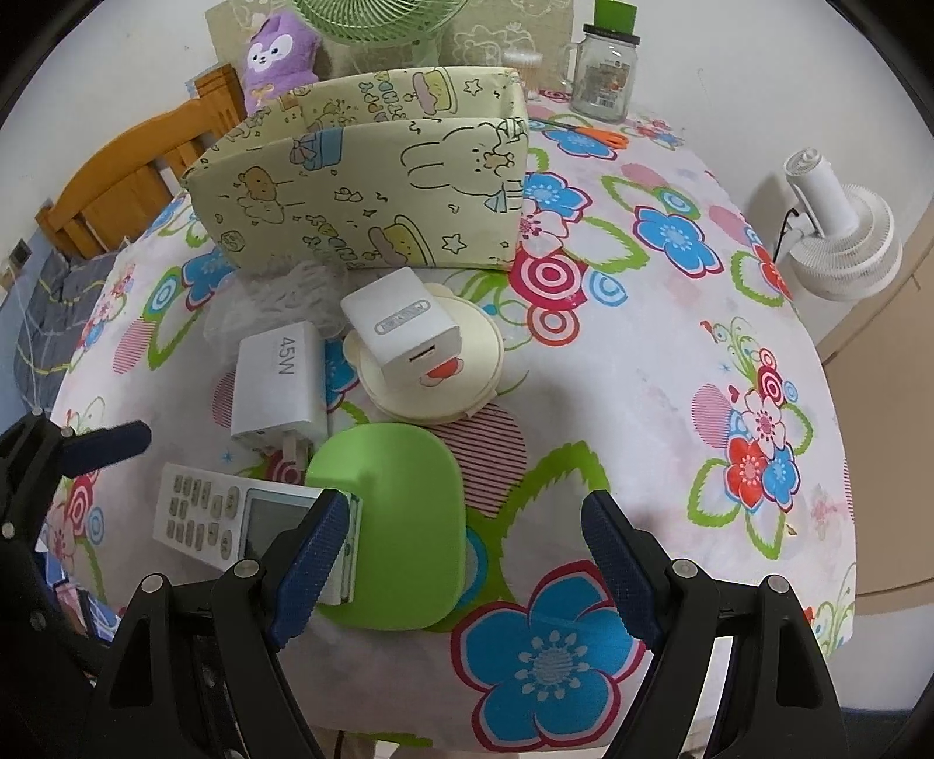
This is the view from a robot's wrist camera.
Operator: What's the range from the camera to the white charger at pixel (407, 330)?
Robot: It's about 0.149 meters away.
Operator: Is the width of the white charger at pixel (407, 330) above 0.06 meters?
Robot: no
